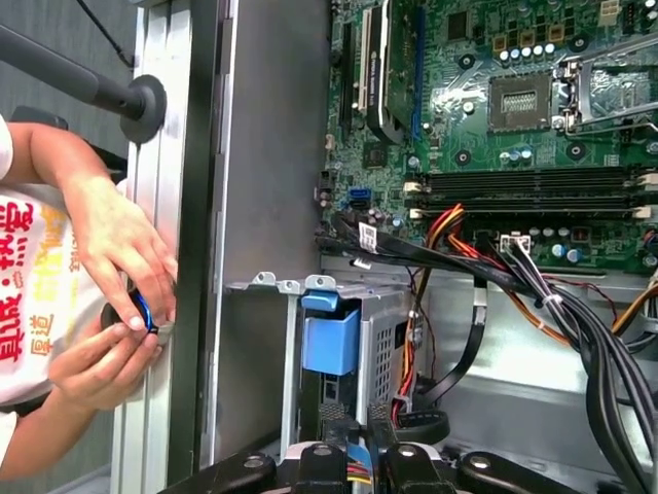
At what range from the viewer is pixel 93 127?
69.99 inches

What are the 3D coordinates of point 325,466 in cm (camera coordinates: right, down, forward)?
(0.0, 5.3, 10.0)

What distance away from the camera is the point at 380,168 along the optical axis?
0.340 m

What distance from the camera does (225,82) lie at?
223mm

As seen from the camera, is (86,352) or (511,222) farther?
(86,352)

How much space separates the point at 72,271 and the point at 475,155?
61.6cm

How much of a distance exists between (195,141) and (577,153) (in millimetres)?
249

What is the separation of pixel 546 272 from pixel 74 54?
7.473 ft

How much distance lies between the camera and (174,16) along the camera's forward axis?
484 mm

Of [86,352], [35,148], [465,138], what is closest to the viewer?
[465,138]

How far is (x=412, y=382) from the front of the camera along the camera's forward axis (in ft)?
0.898

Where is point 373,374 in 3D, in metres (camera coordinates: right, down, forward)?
(0.025, 0.066, 0.219)

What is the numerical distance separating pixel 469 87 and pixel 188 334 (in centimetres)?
26.6

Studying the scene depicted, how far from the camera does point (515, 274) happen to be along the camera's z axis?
0.794 feet

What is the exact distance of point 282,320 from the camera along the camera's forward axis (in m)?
0.319

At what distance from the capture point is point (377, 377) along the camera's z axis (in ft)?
0.738

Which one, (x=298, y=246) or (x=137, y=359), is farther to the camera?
(x=137, y=359)

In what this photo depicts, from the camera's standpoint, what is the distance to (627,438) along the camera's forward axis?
176 millimetres

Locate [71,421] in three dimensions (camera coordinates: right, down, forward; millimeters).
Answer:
(-326, 216, 514)

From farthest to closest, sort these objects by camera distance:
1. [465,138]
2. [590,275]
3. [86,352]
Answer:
[86,352]
[465,138]
[590,275]

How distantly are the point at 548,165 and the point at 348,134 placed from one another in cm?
15.6

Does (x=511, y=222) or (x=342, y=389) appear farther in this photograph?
(x=511, y=222)

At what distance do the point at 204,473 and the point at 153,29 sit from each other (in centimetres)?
55.0
